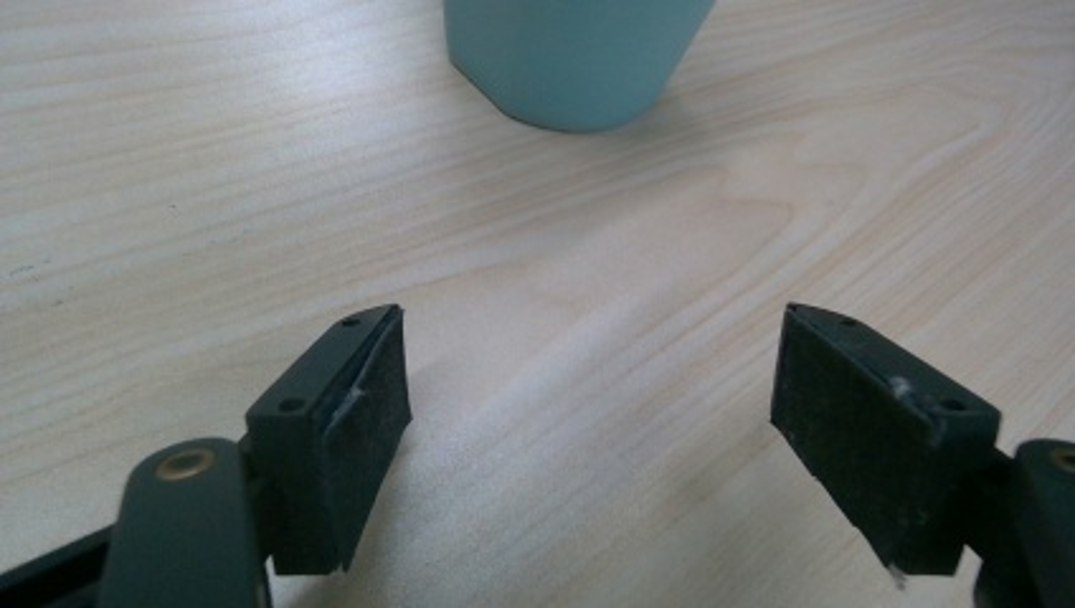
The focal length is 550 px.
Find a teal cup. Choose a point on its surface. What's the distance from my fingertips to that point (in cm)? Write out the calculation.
Where the fingertips would meet: at (584, 340), depth ≈ 11.4 cm
Teal cup: at (569, 62), depth ≈ 14.1 cm
Ahead = object depth - fingertip depth = 14.1 - 11.4 = 2.7 cm
Right of the fingertips ≈ -0.2 cm
Down from the fingertips ≈ -7.0 cm
Straight-line distance = √(ahead² + right² + down²) = √(2.7² + (-0.2)² + (-7.0)²) = 7.5 cm
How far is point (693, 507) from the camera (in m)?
0.115
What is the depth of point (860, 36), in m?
0.233
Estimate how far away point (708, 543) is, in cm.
11.1
